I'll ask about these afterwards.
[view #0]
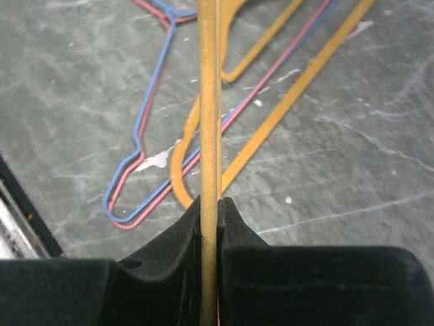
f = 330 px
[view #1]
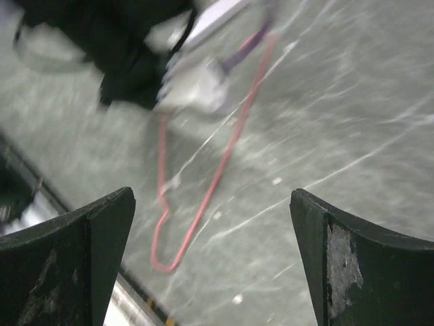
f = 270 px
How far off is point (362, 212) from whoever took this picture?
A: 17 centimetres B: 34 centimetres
B
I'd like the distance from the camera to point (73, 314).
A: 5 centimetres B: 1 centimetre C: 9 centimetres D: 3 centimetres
C
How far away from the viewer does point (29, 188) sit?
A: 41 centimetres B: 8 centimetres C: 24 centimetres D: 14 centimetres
A
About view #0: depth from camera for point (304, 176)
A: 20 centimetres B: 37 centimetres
B
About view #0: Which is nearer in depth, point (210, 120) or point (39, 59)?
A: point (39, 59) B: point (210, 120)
B
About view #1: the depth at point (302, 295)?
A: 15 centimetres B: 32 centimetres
B
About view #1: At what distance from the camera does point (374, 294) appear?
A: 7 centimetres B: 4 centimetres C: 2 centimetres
A
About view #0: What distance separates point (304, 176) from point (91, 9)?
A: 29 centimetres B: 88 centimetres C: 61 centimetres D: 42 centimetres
A
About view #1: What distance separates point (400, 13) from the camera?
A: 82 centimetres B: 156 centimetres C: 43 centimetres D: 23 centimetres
C
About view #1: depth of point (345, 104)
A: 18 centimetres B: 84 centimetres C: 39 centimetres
C
